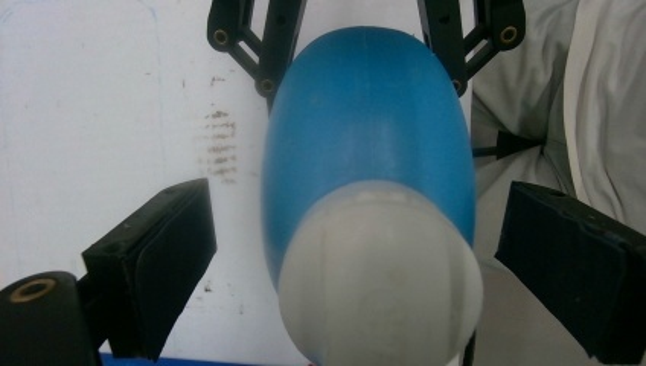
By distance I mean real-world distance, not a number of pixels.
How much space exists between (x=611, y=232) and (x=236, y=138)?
298 mm

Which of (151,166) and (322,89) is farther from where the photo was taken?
(151,166)

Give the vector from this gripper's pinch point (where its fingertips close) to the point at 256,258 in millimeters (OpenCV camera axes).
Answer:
(-77, 70, 223)

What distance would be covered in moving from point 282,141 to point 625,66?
44.8cm

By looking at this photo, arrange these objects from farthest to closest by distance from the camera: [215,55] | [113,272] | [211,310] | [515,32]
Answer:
[211,310], [215,55], [515,32], [113,272]

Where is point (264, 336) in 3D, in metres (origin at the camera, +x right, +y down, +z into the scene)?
(-0.060, 0.160, 0.342)

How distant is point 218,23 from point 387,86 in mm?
69

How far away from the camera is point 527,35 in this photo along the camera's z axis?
0.384 metres

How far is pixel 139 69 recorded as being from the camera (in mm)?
331

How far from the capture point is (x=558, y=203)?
8.9 cm

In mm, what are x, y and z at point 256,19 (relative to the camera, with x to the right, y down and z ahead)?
(-62, -156, 313)

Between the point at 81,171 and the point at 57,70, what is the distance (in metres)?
0.107

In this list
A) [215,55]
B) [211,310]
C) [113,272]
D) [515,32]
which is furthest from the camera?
[211,310]

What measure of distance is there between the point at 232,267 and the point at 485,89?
372mm

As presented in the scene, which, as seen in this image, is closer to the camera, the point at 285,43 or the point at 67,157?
the point at 285,43

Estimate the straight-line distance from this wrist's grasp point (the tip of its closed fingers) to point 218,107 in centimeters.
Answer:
25.4

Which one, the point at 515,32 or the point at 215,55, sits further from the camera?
the point at 215,55

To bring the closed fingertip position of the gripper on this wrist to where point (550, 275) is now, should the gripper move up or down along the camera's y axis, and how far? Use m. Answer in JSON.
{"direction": "down", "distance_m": 0.019}

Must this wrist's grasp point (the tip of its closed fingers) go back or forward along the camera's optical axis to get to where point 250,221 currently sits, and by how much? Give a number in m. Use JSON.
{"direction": "forward", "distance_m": 0.220}

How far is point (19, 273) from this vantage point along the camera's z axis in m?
0.367

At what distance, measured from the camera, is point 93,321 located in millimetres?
70

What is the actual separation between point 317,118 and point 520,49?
426mm

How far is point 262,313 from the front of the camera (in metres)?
0.340

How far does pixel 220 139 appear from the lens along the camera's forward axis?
32.8cm

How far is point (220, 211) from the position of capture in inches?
13.18

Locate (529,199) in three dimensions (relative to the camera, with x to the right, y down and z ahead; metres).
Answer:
(0.061, 0.005, 0.096)

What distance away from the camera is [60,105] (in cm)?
34.3
